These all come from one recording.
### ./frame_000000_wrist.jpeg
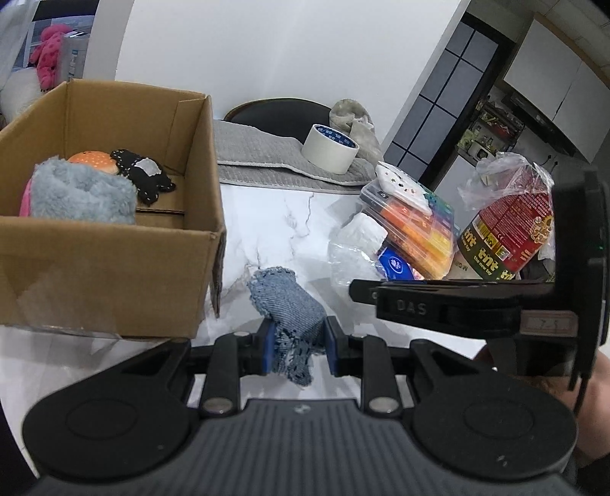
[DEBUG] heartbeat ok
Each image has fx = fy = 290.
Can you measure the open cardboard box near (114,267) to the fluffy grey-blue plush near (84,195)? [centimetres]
5.2

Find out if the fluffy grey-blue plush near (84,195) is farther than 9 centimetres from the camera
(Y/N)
Y

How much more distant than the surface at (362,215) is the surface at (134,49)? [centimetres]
10.8

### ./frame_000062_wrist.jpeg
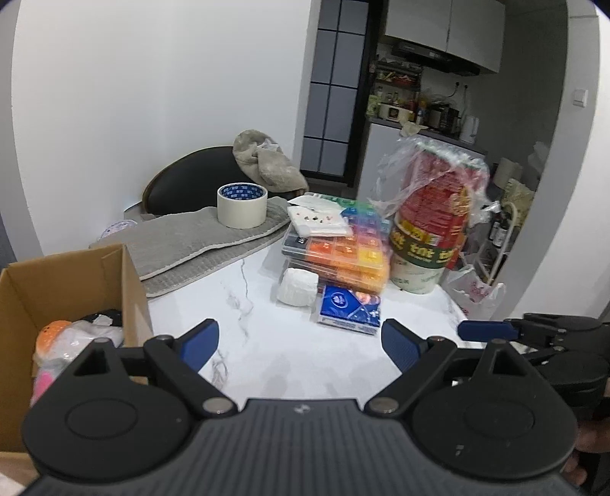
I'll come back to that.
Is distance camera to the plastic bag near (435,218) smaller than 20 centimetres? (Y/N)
N

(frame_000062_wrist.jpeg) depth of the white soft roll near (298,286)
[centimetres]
32.4

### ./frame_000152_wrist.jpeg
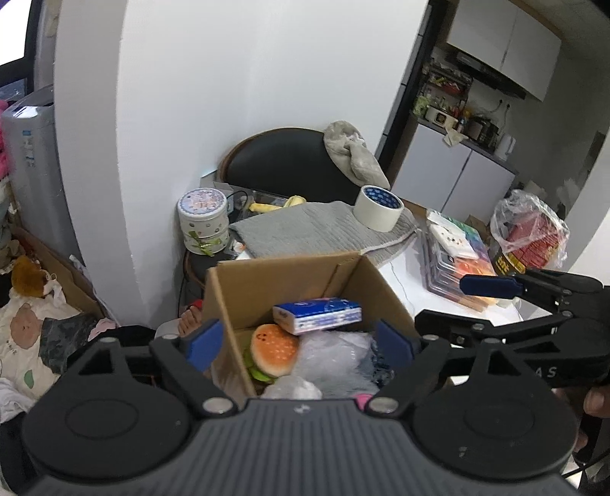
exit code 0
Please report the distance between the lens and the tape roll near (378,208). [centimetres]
47.3

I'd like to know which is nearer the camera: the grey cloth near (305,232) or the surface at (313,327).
surface at (313,327)

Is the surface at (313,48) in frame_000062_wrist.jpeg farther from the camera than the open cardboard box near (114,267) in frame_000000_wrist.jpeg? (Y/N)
Y

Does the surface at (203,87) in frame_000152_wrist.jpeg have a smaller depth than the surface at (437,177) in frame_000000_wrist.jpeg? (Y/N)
Y

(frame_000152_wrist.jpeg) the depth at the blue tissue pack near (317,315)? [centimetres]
24.6

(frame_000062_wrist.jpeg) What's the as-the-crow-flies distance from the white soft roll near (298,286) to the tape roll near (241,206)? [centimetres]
18.2

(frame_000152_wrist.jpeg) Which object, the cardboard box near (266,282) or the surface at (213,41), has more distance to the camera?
surface at (213,41)

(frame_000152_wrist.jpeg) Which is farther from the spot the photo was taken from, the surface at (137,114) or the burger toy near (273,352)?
surface at (137,114)

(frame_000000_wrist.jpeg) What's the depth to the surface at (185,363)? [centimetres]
8.4

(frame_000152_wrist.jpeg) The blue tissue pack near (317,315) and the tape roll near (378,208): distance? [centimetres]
29.0

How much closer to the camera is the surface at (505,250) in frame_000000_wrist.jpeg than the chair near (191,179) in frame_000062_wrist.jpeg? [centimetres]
55.3

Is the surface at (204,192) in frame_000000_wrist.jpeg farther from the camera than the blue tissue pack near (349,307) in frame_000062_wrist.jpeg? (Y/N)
N

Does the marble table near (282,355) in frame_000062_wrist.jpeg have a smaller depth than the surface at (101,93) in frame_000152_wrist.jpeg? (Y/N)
Y

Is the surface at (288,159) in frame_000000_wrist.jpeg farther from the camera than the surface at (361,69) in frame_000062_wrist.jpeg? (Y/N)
N

